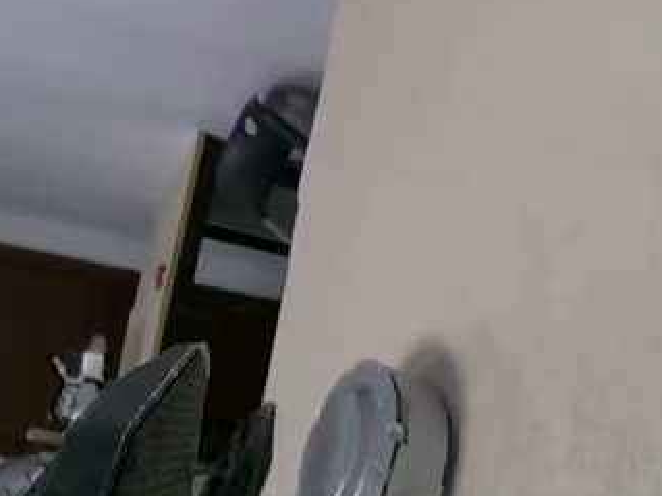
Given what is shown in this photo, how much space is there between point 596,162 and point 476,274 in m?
0.084

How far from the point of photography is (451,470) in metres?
0.327

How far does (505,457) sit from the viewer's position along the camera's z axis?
0.291 m

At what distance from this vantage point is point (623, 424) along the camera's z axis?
0.763ft

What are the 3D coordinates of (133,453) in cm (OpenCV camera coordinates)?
(-1.8, 1.9, 7.7)

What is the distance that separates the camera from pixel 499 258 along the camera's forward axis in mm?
329

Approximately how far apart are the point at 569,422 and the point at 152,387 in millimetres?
199

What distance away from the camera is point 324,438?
1.191 feet

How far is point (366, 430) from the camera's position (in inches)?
13.17

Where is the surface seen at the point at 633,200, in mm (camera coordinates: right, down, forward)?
(94, -15, 250)

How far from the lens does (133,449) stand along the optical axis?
0.077m

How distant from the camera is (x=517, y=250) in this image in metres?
0.315

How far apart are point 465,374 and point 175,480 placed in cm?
25.7

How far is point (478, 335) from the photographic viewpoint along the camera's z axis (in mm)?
330

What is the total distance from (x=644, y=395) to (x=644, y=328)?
0.063ft

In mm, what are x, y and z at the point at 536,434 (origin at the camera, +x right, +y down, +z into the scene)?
(70, 64, 275)
